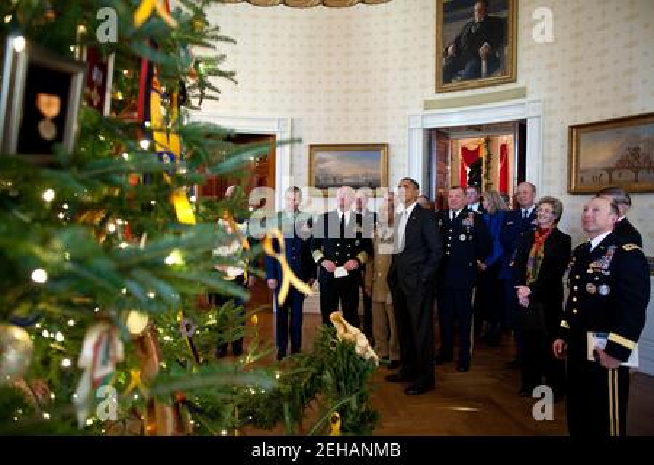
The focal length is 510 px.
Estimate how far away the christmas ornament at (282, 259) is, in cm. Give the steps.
Edge pixels: (278, 229), (299, 292)
True size ≈ 15.8 cm
Apparent size = √((299 - 278)² + (292 - 229)²) = 66 px
Depth = focal length × true size / apparent size = 510 × 15.8 / 66 = 122.1 cm
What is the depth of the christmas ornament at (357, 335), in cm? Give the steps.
Edge pixels: (329, 316), (379, 362)
True size ≈ 27.3 cm
Apparent size = √((379 - 329)² + (362 - 316)²) = 68 px
Depth = focal length × true size / apparent size = 510 × 27.3 / 68 = 204.8 cm
